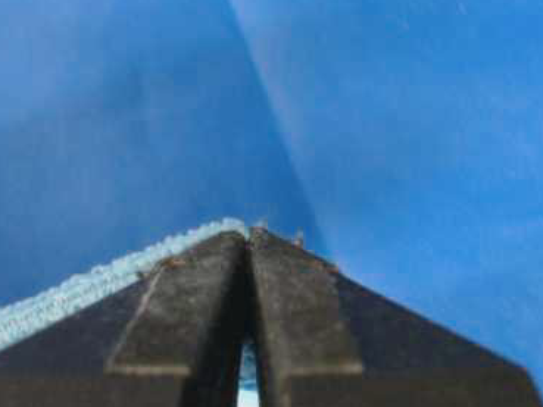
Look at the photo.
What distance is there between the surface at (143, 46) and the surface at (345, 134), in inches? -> 2.2 inches
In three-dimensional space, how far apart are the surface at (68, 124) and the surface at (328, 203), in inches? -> 2.7 inches
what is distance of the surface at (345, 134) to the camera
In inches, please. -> 9.7 inches
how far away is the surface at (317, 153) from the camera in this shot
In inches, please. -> 9.6 inches
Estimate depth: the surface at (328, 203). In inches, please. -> 9.6 inches
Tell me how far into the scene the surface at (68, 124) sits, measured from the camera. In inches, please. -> 9.4 inches
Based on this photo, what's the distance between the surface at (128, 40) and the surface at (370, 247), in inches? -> 3.2 inches
